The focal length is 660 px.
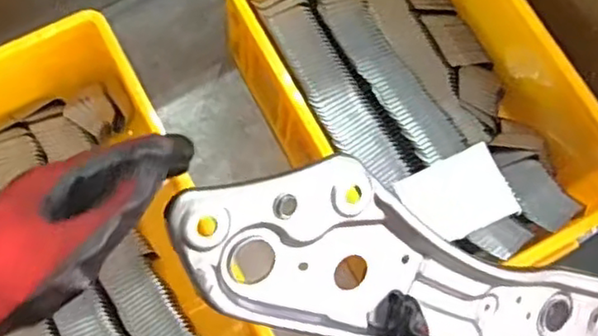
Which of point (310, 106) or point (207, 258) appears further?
point (310, 106)

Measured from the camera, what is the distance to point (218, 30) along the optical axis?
3.347ft

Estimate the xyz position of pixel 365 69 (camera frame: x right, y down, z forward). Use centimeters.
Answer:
(8.7, -12.9, 87.1)

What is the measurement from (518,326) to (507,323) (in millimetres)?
13

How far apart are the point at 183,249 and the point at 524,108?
685 mm

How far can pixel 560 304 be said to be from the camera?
0.567m

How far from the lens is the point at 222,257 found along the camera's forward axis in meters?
0.387

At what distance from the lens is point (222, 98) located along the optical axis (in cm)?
100.6

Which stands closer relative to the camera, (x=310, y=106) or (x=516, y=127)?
(x=310, y=106)

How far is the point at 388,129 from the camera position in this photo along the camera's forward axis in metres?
0.842

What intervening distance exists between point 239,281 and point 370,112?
48.8 centimetres

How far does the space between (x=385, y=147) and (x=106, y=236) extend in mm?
557

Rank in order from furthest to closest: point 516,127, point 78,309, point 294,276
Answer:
point 516,127 → point 78,309 → point 294,276

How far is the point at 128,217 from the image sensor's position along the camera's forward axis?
1.060 feet

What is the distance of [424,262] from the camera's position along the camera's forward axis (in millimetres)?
472

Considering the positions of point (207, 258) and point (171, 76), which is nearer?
point (207, 258)

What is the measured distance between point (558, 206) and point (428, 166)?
0.167 m

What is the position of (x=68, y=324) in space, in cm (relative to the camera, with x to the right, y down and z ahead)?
(-28.5, 19.4, 79.9)

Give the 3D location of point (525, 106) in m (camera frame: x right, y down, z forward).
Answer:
(0.314, -0.086, 0.926)

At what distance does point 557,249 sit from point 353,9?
0.411 m

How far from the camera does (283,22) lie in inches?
34.16

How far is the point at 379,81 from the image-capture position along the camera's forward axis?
34.08 inches

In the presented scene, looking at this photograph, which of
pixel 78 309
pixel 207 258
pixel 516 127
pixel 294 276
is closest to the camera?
pixel 207 258
